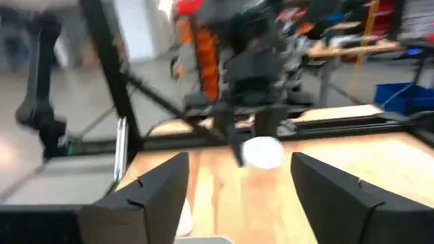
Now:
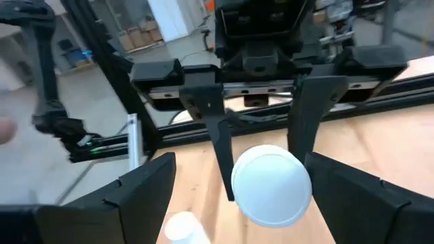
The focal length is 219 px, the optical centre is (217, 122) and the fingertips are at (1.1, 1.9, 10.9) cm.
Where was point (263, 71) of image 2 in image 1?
[253, 103]
